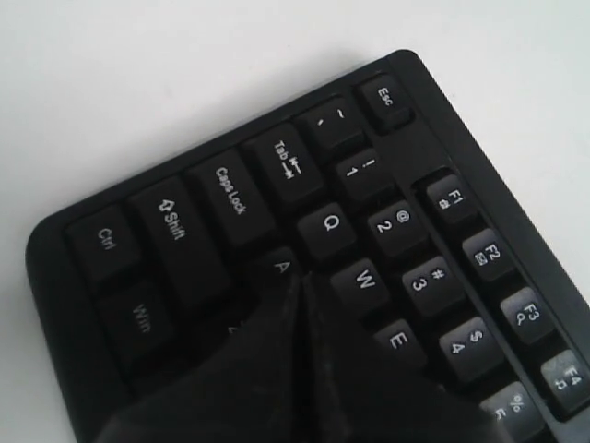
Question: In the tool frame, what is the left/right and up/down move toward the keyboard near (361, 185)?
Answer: Go 1.9 cm right and 3.1 cm up.

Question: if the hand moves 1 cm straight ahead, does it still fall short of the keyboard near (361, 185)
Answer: yes

